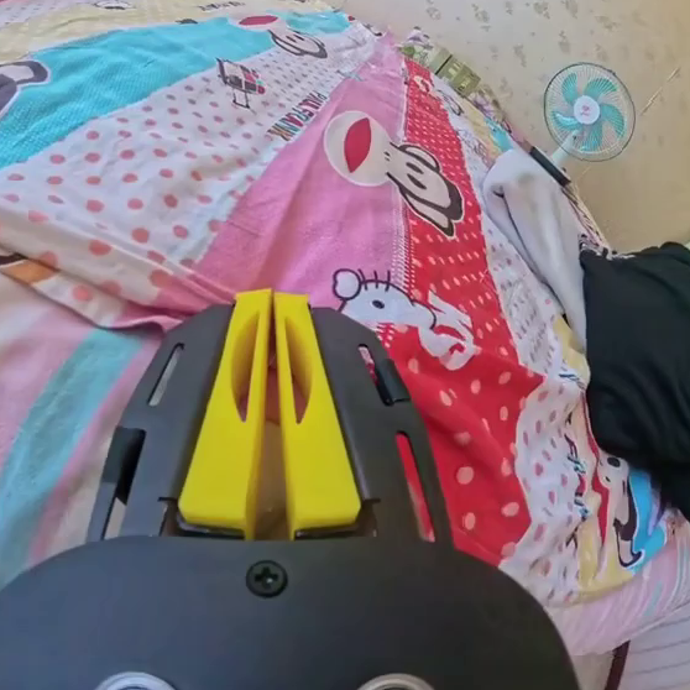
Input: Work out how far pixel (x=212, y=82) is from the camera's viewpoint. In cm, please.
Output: 24.9 cm
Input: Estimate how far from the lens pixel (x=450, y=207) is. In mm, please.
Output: 355 mm
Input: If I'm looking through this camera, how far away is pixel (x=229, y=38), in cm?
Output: 32.6 cm
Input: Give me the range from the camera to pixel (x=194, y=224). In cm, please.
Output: 16.3 cm
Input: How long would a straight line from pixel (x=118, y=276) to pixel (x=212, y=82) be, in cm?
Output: 25.6 cm
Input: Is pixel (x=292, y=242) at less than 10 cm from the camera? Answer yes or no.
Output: no
